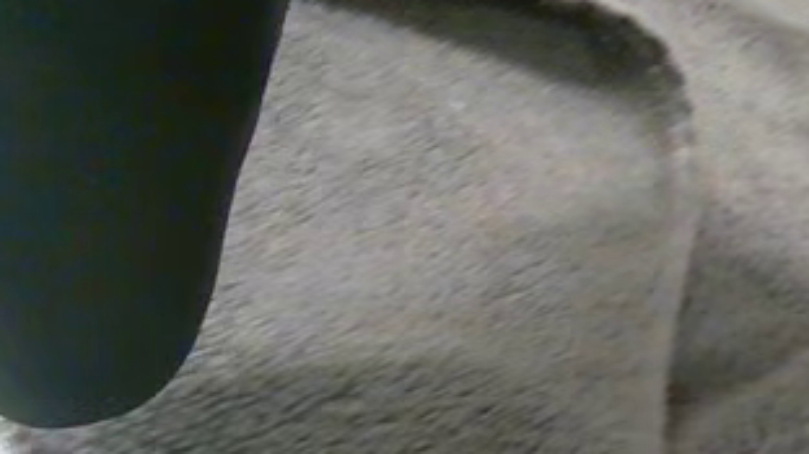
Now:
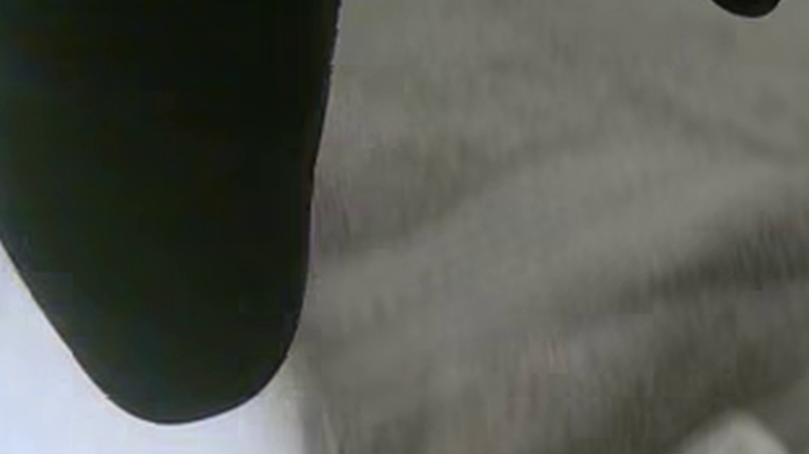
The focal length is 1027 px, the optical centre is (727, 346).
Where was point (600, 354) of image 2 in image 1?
out of view
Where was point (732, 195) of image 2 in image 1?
out of view
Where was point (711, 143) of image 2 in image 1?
out of view
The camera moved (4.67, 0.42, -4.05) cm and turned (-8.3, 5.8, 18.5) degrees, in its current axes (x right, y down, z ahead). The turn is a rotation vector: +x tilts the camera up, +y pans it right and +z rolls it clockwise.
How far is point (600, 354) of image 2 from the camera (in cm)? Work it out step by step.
Match in image 1: out of view, so can't triangulate
Depth by eye ≈ 23.8 cm
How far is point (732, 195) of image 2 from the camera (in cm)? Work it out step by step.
Match in image 1: out of view, so can't triangulate
Depth by eye ≈ 29.6 cm
